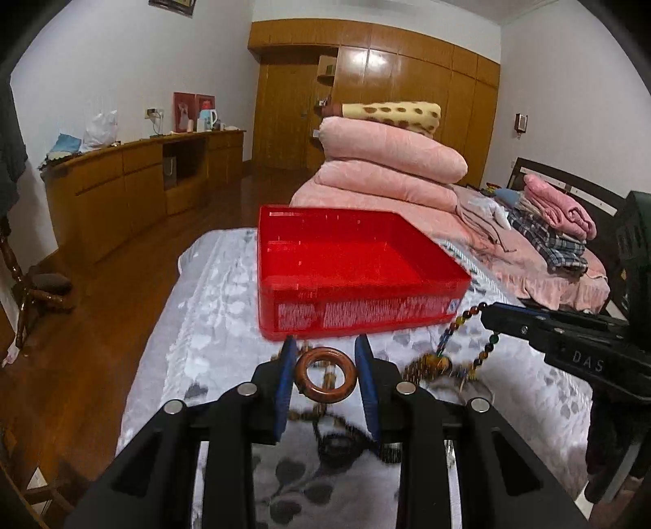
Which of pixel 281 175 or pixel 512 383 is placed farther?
pixel 281 175

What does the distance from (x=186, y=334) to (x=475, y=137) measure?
383.4 centimetres

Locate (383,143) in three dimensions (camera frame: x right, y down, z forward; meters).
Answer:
(0.230, -0.530, 0.868)

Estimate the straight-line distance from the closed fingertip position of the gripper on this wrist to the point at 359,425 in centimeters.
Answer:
10.0

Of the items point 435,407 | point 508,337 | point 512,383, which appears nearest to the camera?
point 435,407

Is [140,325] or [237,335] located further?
[140,325]

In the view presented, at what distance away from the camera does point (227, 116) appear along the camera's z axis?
2.599 metres

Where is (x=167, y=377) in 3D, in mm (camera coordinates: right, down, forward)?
(-142, 90, 179)

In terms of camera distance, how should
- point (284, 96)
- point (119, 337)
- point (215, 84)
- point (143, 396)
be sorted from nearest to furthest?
point (143, 396) < point (119, 337) < point (215, 84) < point (284, 96)

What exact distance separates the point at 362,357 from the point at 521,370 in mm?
278

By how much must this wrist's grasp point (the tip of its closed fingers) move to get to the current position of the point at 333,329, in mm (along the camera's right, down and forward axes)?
(9, 18, 117)

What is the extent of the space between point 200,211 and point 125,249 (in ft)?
2.410

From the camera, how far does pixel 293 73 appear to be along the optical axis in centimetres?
282.6

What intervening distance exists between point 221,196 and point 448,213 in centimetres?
196.8

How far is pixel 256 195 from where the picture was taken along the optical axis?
7.484ft

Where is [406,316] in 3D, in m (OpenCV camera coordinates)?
(0.089, 0.043, 0.263)

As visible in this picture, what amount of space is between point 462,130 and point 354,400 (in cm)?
369.9

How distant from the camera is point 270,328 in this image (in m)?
0.230

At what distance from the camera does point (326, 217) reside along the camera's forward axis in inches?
16.52

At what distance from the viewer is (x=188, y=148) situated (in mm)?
1774

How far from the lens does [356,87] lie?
2.535 metres

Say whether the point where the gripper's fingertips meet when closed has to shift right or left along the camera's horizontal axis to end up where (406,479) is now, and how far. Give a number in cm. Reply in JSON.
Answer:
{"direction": "right", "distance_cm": 1.9}

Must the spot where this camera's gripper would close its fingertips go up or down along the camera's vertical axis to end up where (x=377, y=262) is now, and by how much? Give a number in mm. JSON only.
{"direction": "up", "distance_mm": 59}

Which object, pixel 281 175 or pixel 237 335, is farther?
pixel 281 175

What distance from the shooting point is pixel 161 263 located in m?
1.141

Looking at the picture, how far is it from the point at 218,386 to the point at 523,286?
1167 millimetres

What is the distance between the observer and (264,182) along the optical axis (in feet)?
9.002
